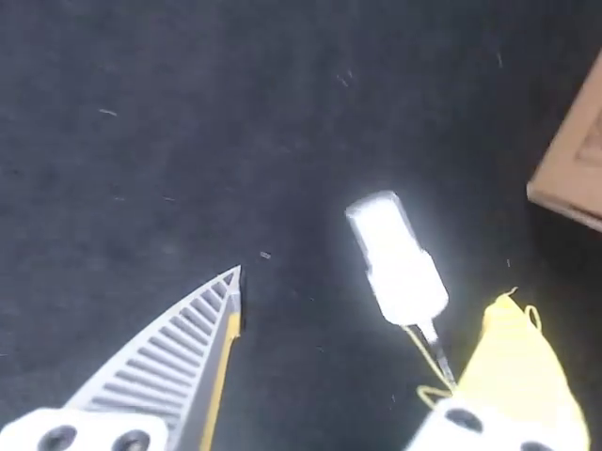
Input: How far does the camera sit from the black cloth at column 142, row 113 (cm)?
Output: 13.8 centimetres
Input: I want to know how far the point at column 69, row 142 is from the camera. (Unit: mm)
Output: 141 millimetres
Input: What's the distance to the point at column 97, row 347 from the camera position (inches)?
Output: 6.4 inches
